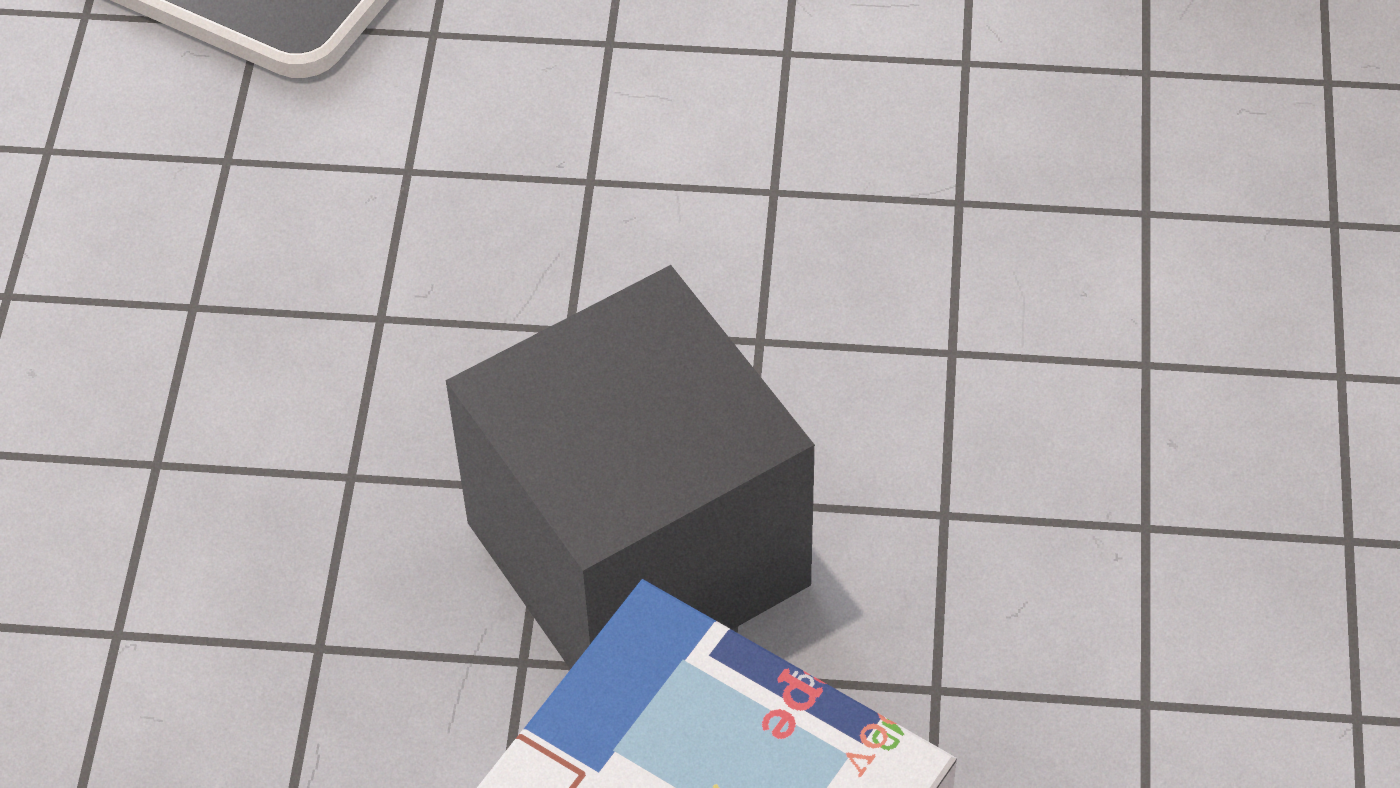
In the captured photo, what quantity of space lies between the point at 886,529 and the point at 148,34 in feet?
0.74

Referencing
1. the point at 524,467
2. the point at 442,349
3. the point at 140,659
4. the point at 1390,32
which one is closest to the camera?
the point at 524,467

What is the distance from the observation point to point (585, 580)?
0.56 meters

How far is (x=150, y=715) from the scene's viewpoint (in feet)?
1.98

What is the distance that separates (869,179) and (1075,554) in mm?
111

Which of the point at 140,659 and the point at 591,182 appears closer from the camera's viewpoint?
the point at 140,659

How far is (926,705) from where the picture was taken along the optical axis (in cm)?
60.2

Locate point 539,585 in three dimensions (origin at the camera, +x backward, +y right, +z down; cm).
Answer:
(-59.8, -3.3, 3.9)

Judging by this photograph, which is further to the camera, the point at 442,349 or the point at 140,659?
the point at 442,349

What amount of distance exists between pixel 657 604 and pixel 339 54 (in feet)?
0.72

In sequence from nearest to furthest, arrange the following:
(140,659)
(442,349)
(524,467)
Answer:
1. (524,467)
2. (140,659)
3. (442,349)

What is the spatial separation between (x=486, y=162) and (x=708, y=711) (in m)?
0.20

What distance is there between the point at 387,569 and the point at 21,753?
0.277 feet

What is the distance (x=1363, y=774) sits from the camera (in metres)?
0.59

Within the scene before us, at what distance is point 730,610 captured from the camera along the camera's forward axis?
0.61 m

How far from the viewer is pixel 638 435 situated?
22.75 inches

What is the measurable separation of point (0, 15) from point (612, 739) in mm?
293

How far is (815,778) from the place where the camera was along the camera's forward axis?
51.7 cm

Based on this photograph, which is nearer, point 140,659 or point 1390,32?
point 140,659

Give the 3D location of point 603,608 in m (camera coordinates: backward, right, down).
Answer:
(-0.575, -0.019, 0.042)

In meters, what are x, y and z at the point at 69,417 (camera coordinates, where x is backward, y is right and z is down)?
(-0.648, -0.139, 0.005)

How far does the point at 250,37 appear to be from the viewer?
2.297 ft

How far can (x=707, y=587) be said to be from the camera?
0.59 metres
